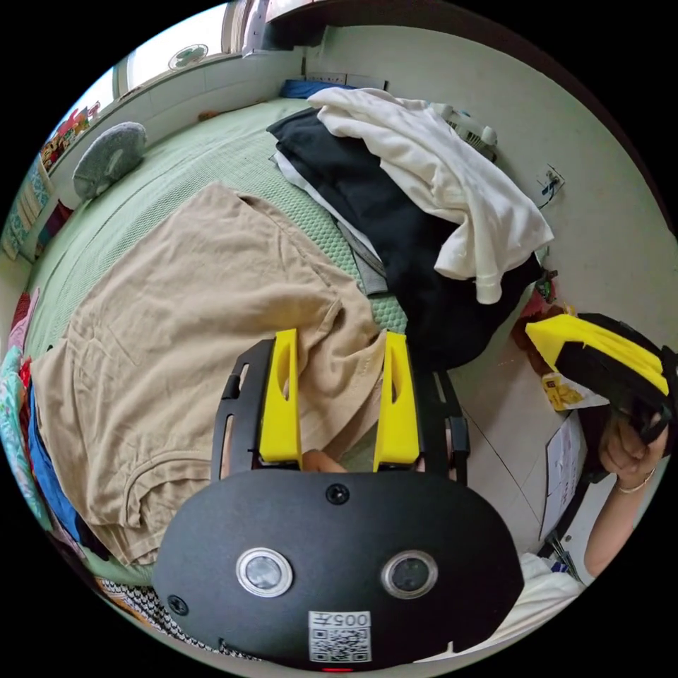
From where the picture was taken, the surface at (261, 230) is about 0.190 m away.
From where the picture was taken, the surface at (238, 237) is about 0.185 m away.
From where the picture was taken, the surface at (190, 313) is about 0.154 m away.
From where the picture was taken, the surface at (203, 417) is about 0.134 m away.
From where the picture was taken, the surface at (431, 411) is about 0.077 m away.
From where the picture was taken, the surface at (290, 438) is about 0.065 m away.
